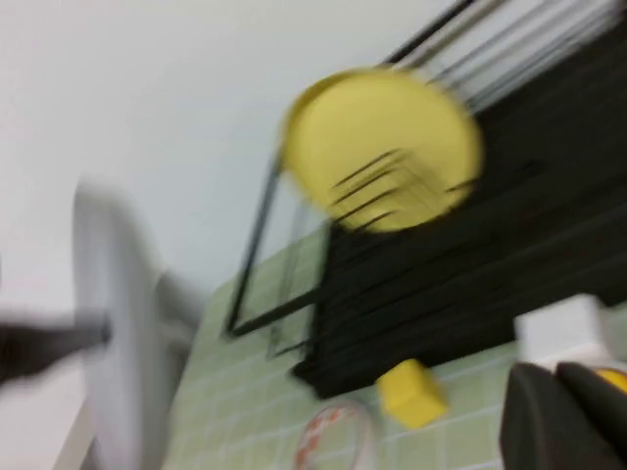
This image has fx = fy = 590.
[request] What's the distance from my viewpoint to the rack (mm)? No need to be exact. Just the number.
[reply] 504
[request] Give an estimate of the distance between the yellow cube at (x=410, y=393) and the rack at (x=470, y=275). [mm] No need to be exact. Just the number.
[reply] 112
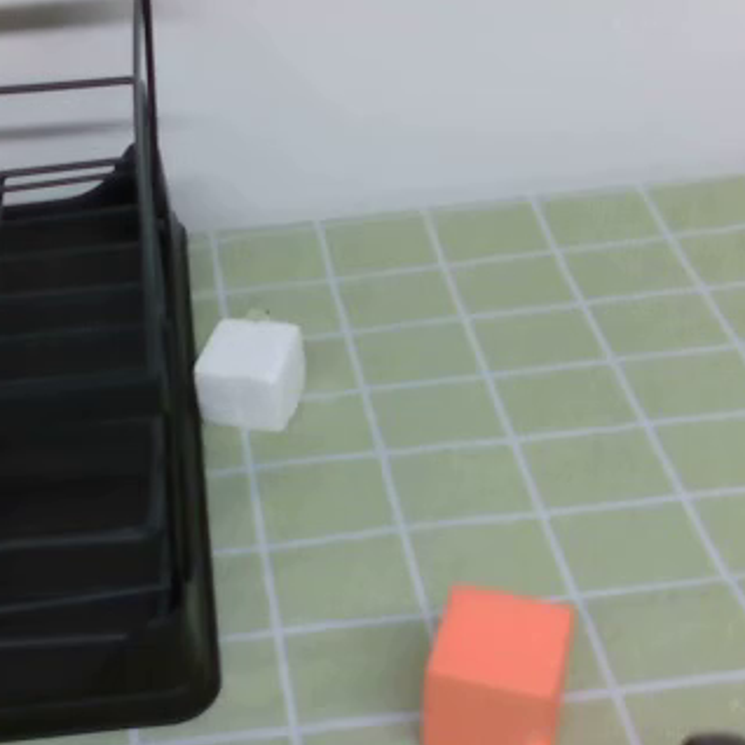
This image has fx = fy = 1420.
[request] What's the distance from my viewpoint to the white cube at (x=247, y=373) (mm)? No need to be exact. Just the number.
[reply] 538
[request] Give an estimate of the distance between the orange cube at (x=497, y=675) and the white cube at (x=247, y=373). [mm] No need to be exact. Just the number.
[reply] 175
